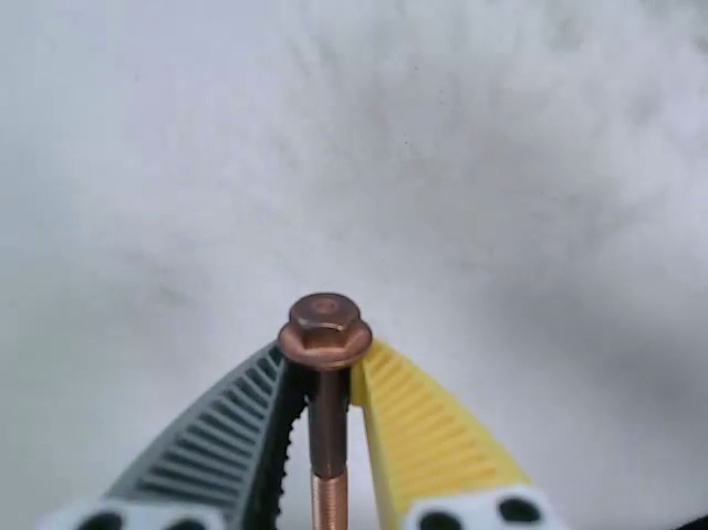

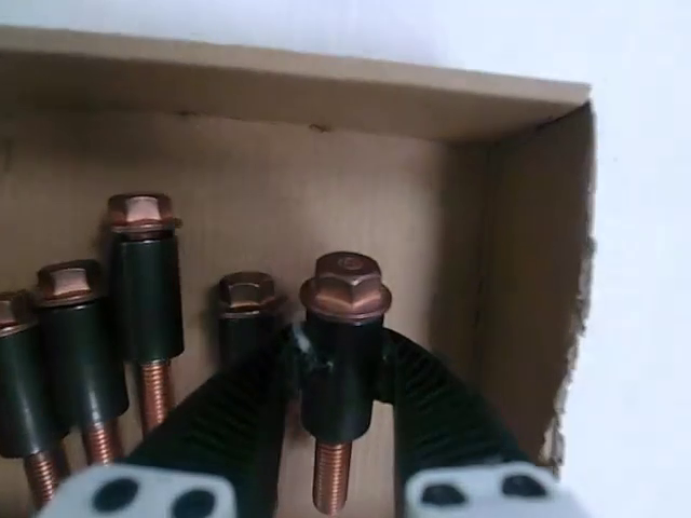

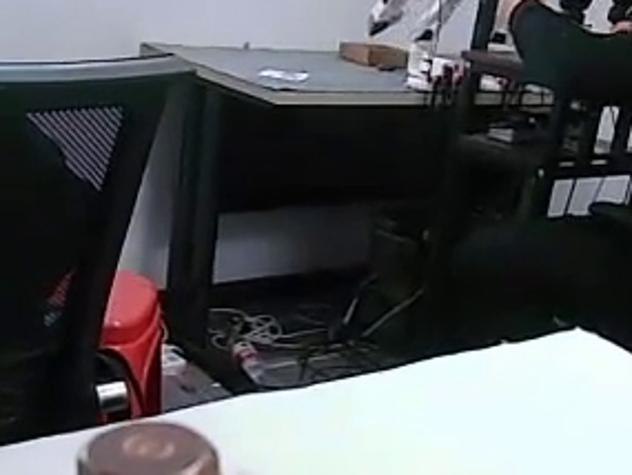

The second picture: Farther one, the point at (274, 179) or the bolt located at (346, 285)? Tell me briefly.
The point at (274, 179) lies farther out.
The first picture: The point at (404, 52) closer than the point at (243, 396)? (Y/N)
N
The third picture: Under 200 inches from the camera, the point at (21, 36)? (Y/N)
Y
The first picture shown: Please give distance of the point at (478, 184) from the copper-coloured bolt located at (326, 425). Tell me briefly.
About 5.4 inches.
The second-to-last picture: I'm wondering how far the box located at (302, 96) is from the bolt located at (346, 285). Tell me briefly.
The distance is about 1.9 inches.
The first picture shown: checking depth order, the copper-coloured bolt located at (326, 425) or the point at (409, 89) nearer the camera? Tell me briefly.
The copper-coloured bolt located at (326, 425) is closest.
